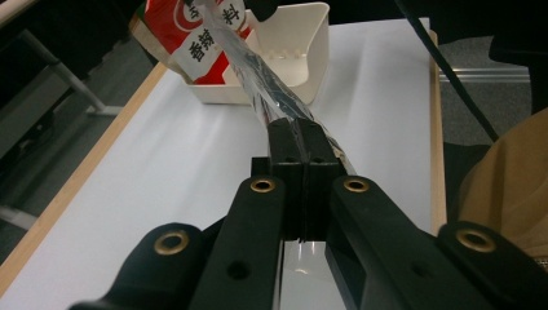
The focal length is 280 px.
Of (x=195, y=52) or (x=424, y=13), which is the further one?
(x=424, y=13)

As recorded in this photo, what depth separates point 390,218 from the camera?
0.213ft

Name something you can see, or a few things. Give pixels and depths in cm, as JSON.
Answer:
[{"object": "red packet", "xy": [171, 30], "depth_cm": 37.5}]

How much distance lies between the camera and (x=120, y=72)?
6.747 feet

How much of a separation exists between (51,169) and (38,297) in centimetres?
160.7

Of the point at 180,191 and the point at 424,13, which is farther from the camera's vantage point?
the point at 424,13

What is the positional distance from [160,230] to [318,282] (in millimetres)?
252

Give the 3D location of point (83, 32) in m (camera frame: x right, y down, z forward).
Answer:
(-1.394, -0.897, 2.045)

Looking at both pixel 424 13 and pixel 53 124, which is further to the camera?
pixel 53 124

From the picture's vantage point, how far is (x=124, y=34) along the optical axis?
2.378 metres

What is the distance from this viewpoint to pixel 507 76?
1.154 metres

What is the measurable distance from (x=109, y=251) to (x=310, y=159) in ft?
1.247

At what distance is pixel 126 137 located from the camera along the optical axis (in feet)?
1.660

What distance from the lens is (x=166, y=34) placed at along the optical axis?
372mm

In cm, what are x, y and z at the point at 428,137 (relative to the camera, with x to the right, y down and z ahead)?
(19.2, -2.1, 34.4)

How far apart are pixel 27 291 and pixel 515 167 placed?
0.588m

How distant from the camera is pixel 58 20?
1881 millimetres

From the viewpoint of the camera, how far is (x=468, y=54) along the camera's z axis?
1.275m
